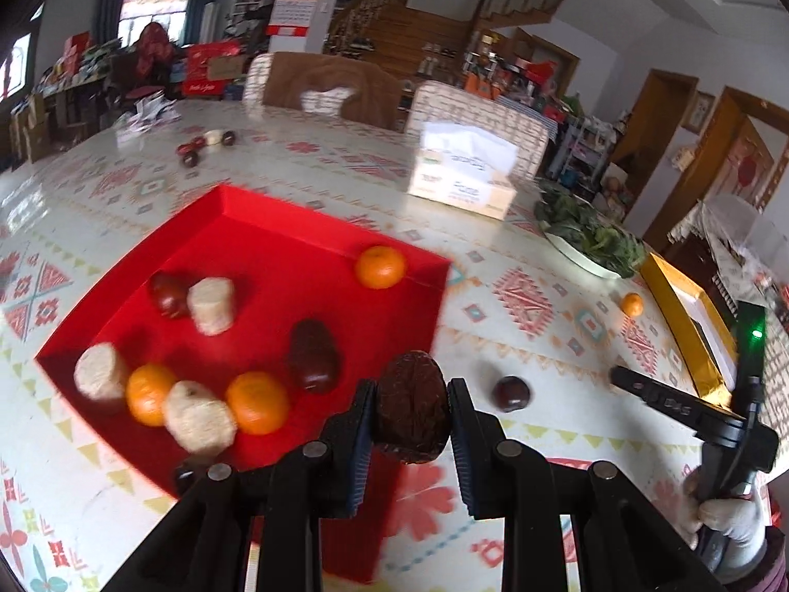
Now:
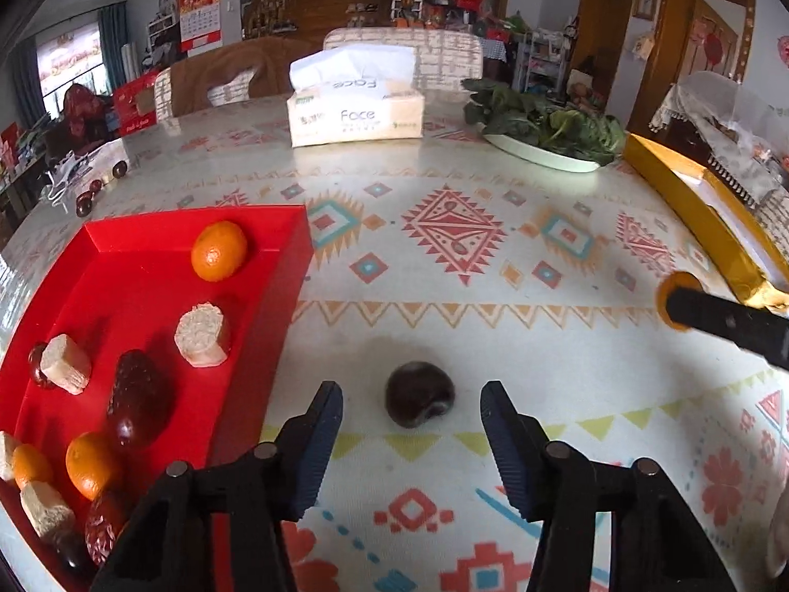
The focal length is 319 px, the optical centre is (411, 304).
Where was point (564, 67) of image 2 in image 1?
[604, 159]
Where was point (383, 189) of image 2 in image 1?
[478, 257]
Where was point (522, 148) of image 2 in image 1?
[571, 251]
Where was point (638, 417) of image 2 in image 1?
[616, 442]
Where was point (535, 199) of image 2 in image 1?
[573, 293]
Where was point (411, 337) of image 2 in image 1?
[500, 363]
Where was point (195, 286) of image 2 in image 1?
[348, 285]
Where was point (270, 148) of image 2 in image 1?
[383, 184]
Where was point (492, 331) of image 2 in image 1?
[543, 372]
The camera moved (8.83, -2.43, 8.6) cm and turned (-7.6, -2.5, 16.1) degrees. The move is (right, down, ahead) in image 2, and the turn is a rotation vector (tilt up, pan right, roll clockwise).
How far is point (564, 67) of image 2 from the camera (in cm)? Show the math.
Match in image 1: (604, 159)
Lens distortion: too large to triangulate
Depth ≈ 262.1 cm
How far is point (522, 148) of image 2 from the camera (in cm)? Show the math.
Match in image 1: (571, 251)
Lens distortion: too large to triangulate
Depth ≈ 29.2 cm
